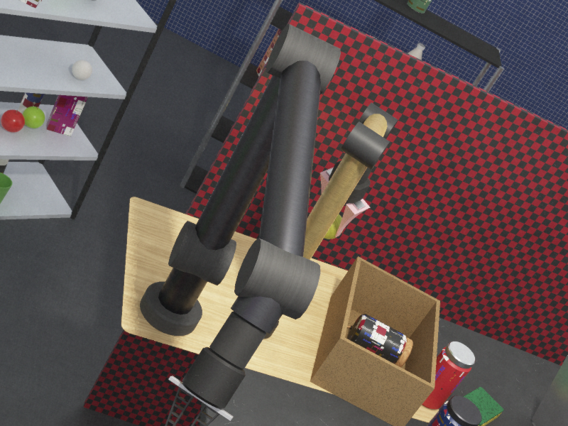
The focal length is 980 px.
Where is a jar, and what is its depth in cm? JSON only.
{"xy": [449, 373], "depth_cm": 191.2}
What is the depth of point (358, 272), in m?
2.067
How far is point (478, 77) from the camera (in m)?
3.824
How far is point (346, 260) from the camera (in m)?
2.563
